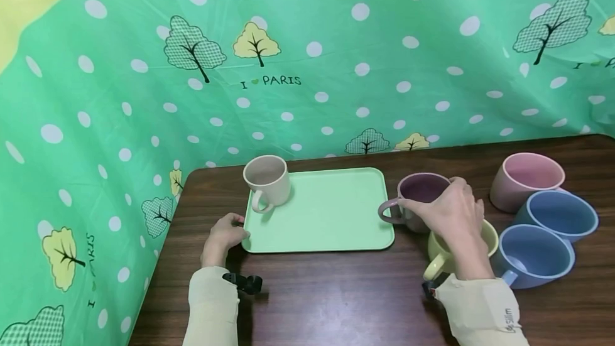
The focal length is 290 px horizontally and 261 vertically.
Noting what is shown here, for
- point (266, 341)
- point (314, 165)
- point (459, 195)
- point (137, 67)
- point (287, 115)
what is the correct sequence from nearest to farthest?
point (459, 195) < point (266, 341) < point (137, 67) < point (287, 115) < point (314, 165)

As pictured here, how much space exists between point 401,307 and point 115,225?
0.490 meters

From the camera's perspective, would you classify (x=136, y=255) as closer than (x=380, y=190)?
Yes

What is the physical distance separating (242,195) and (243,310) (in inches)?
10.91

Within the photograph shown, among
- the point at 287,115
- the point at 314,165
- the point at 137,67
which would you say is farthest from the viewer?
the point at 314,165

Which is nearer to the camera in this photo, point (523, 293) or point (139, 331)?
point (523, 293)

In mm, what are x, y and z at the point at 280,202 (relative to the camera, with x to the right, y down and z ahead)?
(-61, 72, 642)

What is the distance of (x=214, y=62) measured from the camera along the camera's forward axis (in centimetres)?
52.0

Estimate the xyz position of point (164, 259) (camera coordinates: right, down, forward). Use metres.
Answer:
(-0.299, 0.200, 0.599)

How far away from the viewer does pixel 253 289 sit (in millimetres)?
466

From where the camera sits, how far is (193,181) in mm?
754

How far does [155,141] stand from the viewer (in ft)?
2.043

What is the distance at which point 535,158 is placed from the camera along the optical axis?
51.0 cm

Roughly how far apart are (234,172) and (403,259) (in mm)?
458

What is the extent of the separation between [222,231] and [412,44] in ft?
1.546

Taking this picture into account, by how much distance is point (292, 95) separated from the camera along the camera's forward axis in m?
0.586

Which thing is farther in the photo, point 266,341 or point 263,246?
point 263,246

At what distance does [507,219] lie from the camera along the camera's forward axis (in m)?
0.564

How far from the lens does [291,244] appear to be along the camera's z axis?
0.578 meters

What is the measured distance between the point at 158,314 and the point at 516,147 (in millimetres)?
855

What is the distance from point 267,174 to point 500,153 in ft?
1.744

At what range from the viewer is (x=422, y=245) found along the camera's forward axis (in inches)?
21.29

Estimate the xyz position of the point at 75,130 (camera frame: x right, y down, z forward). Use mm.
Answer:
(-338, -68, 426)
